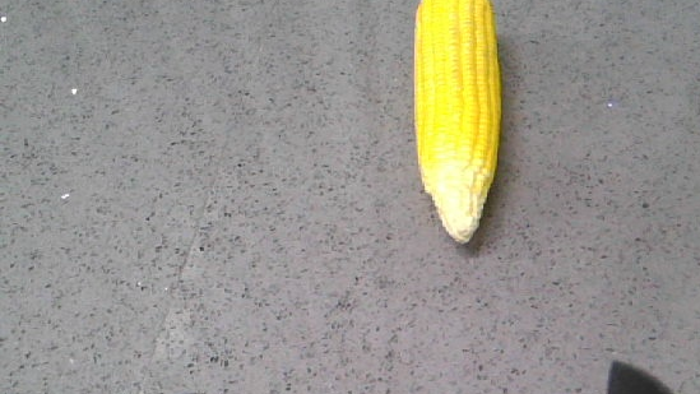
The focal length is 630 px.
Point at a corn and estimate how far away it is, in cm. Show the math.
Location: (457, 86)
Endpoints: (415, 110), (500, 110)
Apparent size = 500 - 415 = 85 px
True size: about 4.5 cm
Distance = focal length * true size / apparent size = 630 * 4.5 / 85 = 33.4 cm
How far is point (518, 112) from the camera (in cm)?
38.1
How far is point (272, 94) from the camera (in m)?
0.397
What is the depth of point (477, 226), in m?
0.303
